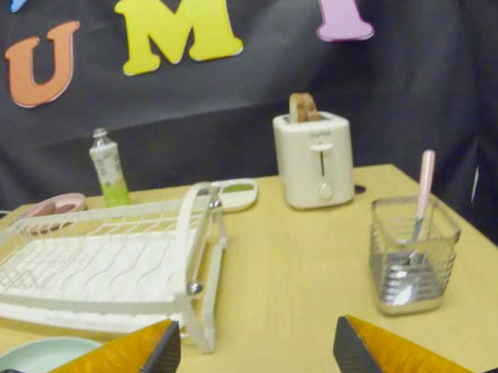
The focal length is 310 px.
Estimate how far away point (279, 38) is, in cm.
73.8
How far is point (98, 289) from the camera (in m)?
0.37
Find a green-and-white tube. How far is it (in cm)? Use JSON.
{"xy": [107, 168], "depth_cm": 60.3}
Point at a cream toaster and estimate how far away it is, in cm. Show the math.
Position in the image: (314, 157)
Edge pixels: (278, 163), (351, 156)
Size in pixels = √((351 − 278)² + (163 − 156)²) = 73 px
Physical size ≈ 12.9 cm
Depth = focal length × physical size ÷ size in pixels = 310 × 12.9 ÷ 73 = 54.8 cm
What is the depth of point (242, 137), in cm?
83.6
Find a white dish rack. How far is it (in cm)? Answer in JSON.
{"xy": [97, 267], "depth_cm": 42.8}
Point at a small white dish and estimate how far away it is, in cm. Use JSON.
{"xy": [237, 192], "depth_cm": 67.2}
